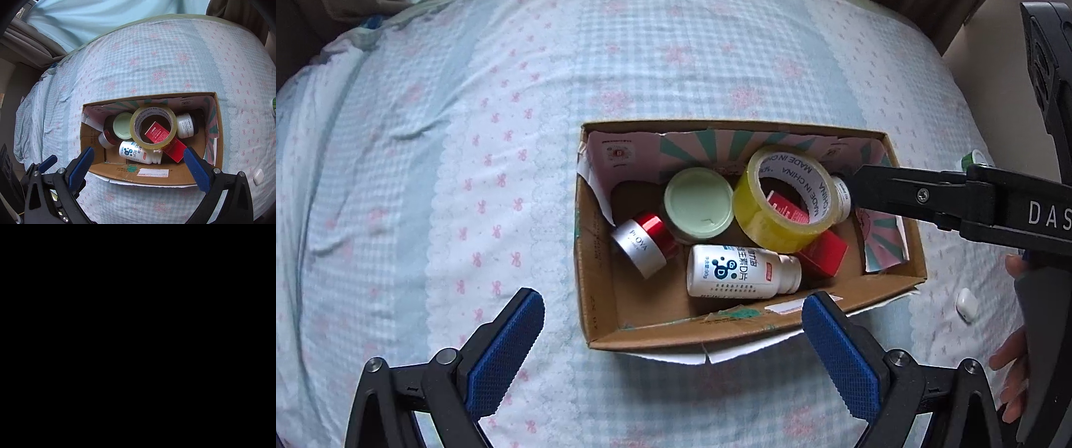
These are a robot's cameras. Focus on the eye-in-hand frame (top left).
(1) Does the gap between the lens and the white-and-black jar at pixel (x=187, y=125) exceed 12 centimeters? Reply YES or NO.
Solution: YES
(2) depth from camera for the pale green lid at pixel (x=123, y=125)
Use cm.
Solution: Depth: 26.0 centimeters.
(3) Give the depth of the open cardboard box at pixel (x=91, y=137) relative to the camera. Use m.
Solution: It's 0.268 meters away.
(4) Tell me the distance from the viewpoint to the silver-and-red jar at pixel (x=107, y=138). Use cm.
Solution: It's roughly 26.0 centimeters from the lens.
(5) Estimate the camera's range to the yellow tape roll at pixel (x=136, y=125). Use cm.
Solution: Depth: 21.9 centimeters.
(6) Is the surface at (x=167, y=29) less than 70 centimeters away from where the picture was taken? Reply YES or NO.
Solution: YES
